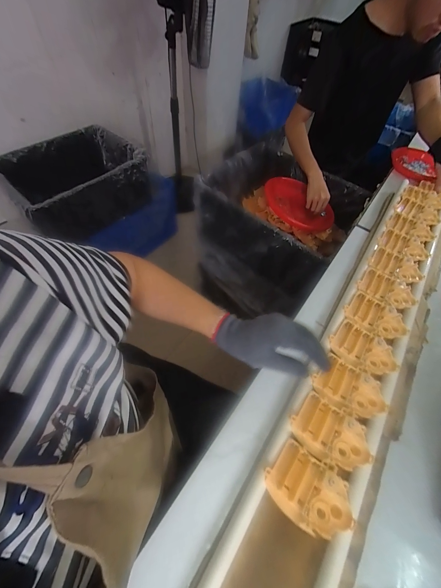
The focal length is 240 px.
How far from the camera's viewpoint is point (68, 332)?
0.550 feet

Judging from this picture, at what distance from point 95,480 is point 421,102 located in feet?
4.417

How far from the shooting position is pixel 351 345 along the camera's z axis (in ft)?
1.282

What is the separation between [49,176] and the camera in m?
1.070

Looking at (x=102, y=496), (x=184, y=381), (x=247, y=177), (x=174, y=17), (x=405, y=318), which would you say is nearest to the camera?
(x=102, y=496)

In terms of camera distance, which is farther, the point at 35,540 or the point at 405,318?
the point at 405,318

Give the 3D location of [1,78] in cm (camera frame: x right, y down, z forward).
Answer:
(-71.4, -70.3, 77.3)

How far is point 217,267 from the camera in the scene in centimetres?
99.4

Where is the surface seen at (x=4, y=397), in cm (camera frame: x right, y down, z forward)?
(-12.5, 6.0, 13.7)

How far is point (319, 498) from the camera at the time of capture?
0.939 feet

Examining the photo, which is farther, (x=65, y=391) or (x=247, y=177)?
(x=247, y=177)

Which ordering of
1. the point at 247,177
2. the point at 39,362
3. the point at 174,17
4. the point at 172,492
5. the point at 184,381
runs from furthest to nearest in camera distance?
1. the point at 174,17
2. the point at 247,177
3. the point at 184,381
4. the point at 172,492
5. the point at 39,362

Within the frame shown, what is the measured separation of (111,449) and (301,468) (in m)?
0.243

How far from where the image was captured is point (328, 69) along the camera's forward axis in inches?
33.73

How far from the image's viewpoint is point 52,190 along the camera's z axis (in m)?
1.076

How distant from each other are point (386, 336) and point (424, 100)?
1003 millimetres

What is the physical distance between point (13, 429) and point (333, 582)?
36.0 centimetres

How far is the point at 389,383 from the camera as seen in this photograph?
14.41 inches

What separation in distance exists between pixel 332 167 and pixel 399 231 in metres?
0.877

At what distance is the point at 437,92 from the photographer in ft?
2.732

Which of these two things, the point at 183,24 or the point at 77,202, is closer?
the point at 77,202

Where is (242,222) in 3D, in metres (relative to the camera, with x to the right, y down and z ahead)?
(0.071, -0.233, 0.776)

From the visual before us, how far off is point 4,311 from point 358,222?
715 mm
